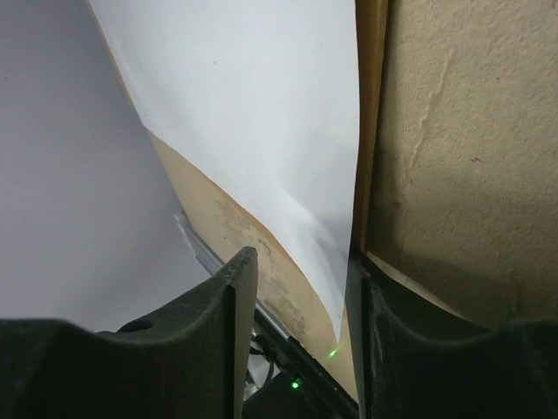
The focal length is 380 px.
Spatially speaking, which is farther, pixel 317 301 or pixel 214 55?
pixel 317 301

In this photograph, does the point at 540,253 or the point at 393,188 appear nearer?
the point at 540,253

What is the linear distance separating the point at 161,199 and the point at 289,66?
0.42 meters

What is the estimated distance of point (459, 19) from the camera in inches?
2.88

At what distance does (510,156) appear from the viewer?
7.9 centimetres

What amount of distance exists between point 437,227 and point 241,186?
140mm

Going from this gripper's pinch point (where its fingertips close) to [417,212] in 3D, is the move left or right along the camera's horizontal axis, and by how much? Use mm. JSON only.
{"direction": "right", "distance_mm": 34}

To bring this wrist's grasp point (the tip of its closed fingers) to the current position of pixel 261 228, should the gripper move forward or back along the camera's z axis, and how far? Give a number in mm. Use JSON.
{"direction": "forward", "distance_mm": 105}

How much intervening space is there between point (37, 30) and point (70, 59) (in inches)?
1.34

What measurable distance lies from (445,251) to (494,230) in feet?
0.07

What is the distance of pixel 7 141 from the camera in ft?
1.29

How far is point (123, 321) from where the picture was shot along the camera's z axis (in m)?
0.56

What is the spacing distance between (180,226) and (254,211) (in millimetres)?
331

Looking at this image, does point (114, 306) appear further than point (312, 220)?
Yes

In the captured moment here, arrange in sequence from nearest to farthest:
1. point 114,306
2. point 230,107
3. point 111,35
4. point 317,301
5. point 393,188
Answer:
point 393,188 < point 230,107 < point 317,301 < point 111,35 < point 114,306

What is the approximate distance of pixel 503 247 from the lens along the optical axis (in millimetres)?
92

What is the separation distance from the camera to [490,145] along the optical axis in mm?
81

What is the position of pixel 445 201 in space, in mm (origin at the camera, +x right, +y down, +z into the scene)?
(46, -2, 102)

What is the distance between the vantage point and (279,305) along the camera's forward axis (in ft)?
1.08

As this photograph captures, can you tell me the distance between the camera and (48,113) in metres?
0.40

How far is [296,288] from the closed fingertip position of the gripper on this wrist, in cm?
12.0

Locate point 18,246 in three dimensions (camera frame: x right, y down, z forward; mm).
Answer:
(-291, 42, 441)

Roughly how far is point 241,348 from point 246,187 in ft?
0.41

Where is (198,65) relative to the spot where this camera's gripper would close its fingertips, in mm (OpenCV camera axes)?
(-48, -89, 42)

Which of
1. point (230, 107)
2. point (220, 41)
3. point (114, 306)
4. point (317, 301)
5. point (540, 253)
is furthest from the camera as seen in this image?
point (114, 306)

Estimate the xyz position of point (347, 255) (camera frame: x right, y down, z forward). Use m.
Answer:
(0.027, 0.018, 0.148)

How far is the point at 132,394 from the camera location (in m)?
0.05
